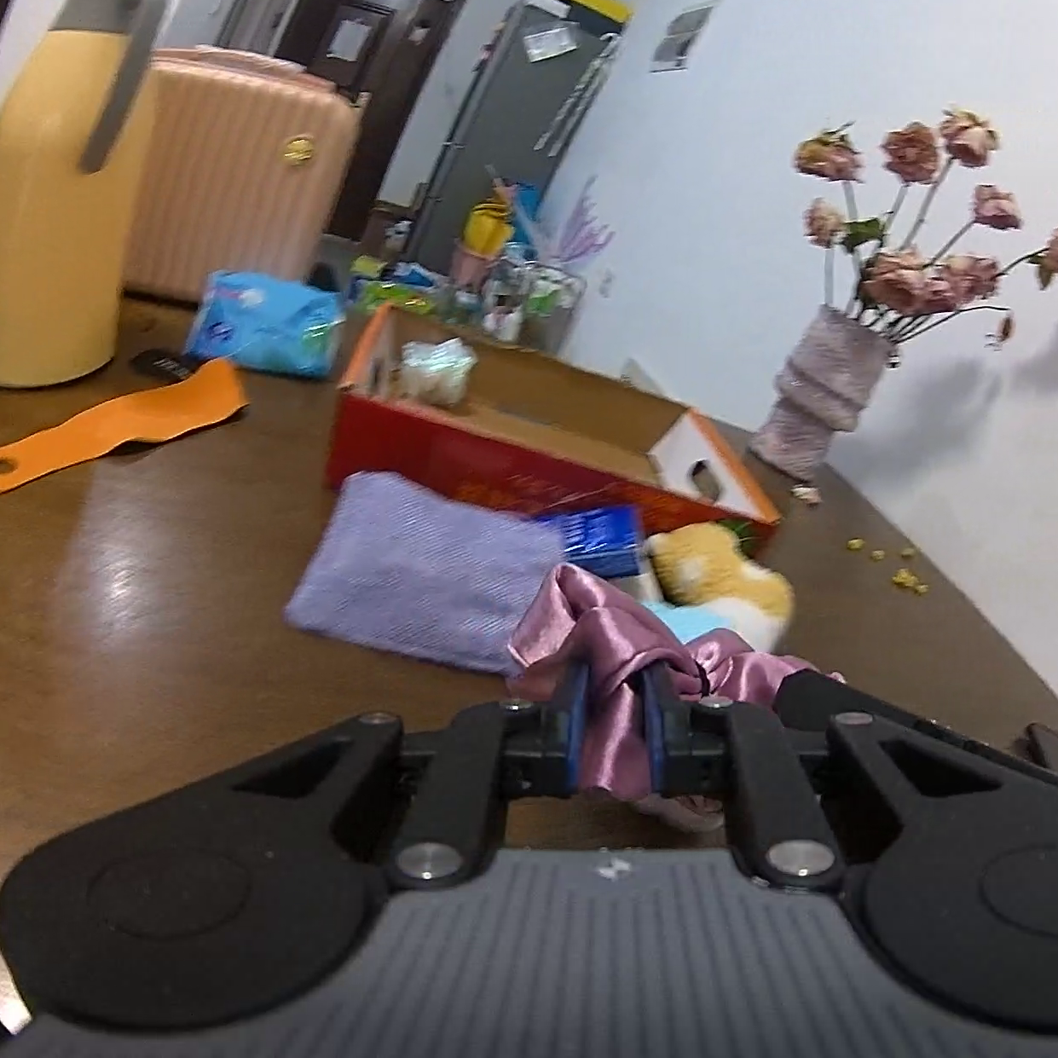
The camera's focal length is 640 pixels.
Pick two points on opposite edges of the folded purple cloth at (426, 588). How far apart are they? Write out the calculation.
Physical size ≈ 8.4 cm
Edges: (410, 657), (448, 500)
Apparent size = √((448 − 410)² + (657 − 500)²) = 162 px
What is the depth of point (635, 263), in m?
1.919
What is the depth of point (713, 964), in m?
0.044
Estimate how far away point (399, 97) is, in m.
3.598
